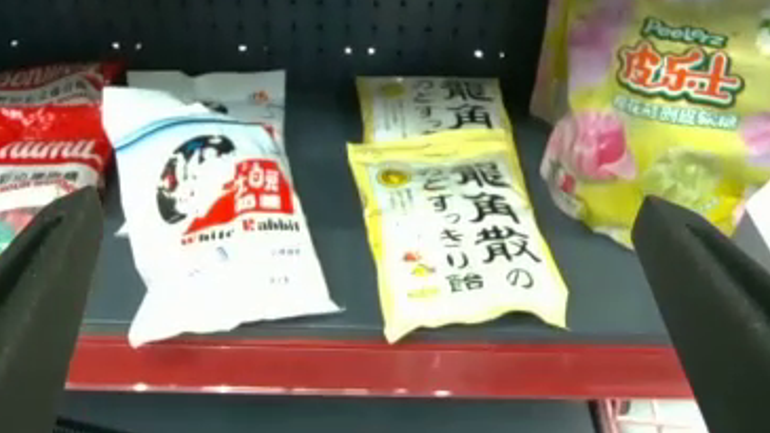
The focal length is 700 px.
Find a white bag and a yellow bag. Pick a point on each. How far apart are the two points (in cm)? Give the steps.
White bag: pixel (222, 246), depth: about 43.0 cm
Yellow bag: pixel (465, 267), depth: about 44.8 cm
Gap across the image: about 15.3 cm
Depth gap = 44.8 - 43.0 = 1.8 cm
Distance = sqrt(gap across the image^2 + depth gap^2) = sqrt(15.3^2 + 1.8^2) = 15.4 cm
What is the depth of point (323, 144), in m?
0.555
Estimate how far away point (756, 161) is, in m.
0.427
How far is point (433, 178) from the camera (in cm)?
50.0
